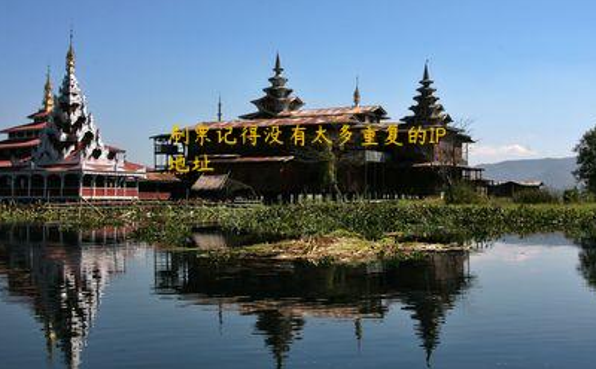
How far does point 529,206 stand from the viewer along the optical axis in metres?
44.6

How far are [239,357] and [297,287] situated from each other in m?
8.07

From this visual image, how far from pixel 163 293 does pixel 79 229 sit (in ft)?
93.5

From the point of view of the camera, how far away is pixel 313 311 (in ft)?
56.5

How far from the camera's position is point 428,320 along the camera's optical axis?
16315mm

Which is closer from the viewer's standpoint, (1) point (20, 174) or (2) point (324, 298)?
(2) point (324, 298)

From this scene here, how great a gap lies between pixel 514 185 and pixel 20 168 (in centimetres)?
4679

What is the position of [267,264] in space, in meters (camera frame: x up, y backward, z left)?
(-2.85, -26.70, 1.09)

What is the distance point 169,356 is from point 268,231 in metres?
29.8

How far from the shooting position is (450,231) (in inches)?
1622

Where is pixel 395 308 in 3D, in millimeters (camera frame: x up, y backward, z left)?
(-2939, -17619, -2312)

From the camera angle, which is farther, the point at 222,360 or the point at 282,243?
the point at 282,243

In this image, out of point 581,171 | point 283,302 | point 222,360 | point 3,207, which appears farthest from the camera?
point 581,171

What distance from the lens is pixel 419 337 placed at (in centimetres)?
1466

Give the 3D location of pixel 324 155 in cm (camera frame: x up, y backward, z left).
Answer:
(247, -6249, -221)

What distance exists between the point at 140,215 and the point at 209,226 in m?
6.28

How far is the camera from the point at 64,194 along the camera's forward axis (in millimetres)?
68600

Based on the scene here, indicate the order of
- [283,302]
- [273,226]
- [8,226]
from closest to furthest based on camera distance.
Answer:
[283,302]
[273,226]
[8,226]

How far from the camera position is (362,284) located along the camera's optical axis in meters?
21.6

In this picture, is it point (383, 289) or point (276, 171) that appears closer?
point (383, 289)

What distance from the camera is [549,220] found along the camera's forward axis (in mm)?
42684

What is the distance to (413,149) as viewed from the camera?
66.8 meters

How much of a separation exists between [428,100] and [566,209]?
95.5ft
